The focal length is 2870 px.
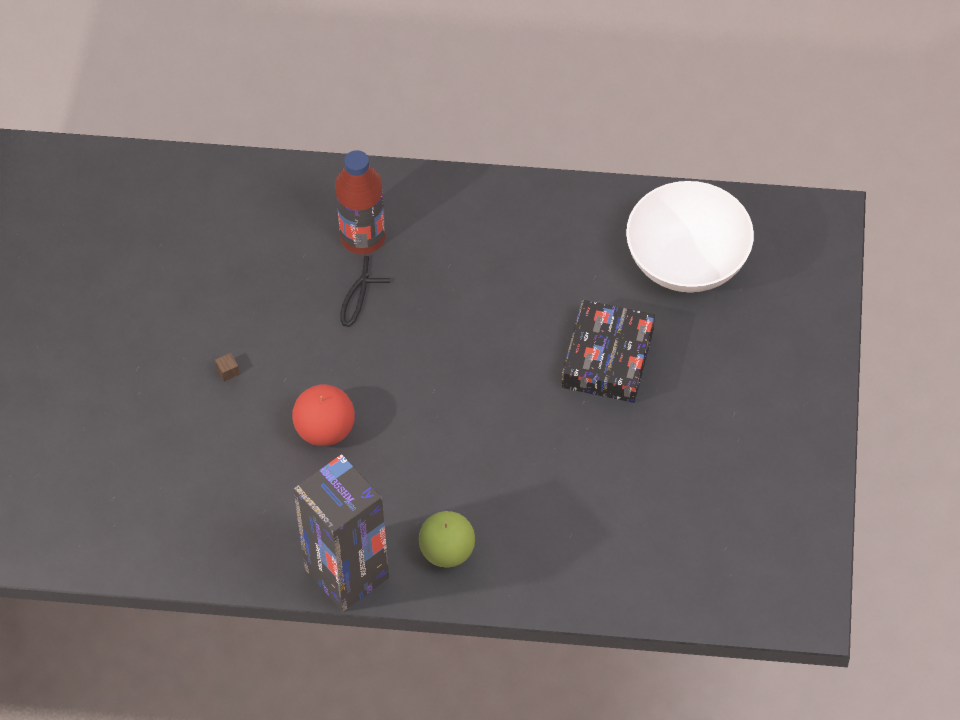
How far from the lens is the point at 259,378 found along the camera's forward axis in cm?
359.3

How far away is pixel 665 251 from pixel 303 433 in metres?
0.538

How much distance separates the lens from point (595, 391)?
140.38 inches

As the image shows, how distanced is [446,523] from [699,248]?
0.544m

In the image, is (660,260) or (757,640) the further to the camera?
(660,260)

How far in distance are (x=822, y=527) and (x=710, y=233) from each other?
0.441 m

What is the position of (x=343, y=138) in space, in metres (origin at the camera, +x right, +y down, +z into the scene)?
(-0.226, -0.367, 4.743)

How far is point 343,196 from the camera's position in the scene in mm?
3590

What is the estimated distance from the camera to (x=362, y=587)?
341.0 centimetres

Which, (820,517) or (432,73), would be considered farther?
(432,73)

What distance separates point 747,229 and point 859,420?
0.886 metres

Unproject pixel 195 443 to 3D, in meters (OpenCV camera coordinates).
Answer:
(-0.352, 0.103, 3.545)

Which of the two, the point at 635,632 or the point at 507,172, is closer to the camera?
the point at 635,632

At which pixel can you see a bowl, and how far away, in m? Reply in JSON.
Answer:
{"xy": [689, 236], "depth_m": 3.690}

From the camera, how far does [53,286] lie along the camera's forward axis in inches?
144.43

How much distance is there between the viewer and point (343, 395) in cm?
351.0

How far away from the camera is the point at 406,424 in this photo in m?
3.555

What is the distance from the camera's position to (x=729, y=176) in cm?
469.2
